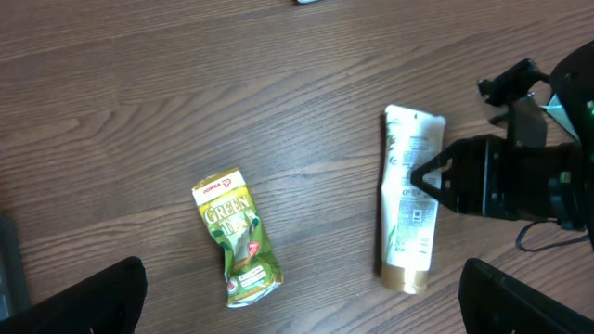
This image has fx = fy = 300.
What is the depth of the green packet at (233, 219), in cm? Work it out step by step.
Physical size ≈ 12.8 cm
Opposite edges: (219, 173), (258, 299)
Apparent size = √((258 − 219)² + (299 − 173)²) = 132 px
Depth = focal length × physical size / apparent size = 300 × 12.8 / 132 = 29.1 cm
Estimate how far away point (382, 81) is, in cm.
39.3
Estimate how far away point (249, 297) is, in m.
0.279
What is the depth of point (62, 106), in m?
0.338
